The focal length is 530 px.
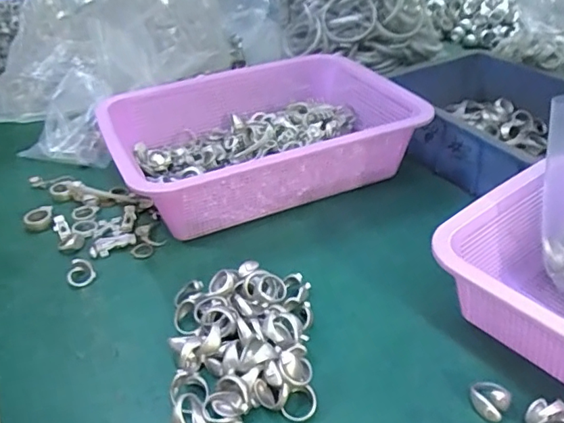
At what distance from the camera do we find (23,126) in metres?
0.657

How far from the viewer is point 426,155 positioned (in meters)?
0.583

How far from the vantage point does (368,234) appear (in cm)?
49.6

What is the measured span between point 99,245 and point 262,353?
22.2cm

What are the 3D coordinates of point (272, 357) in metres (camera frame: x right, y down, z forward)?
(-0.006, 0.093, 0.338)

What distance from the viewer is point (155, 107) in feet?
1.920

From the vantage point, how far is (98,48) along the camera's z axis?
0.651 metres

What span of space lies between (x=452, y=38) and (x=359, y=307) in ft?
2.169

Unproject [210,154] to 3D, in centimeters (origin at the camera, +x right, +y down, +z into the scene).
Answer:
(-7.6, -6.1, 56.4)

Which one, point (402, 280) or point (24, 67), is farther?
point (24, 67)

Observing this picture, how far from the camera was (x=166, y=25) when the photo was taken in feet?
2.220

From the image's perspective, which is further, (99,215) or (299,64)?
(299,64)

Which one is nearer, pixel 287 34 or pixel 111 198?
pixel 111 198

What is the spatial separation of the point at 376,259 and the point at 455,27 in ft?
1.979

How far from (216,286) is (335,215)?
15.6 centimetres

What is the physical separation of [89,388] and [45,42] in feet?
2.071

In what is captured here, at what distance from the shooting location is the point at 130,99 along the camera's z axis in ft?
1.888

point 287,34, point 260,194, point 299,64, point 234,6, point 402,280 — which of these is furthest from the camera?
point 234,6

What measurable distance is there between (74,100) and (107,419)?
1.326ft

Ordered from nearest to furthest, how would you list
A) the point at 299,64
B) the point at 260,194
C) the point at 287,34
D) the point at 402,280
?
the point at 402,280, the point at 260,194, the point at 299,64, the point at 287,34

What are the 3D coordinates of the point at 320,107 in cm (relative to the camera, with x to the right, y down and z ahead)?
(4.3, -11.9, 60.0)

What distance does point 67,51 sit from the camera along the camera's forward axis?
66.9 cm

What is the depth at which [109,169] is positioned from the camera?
24.50 inches
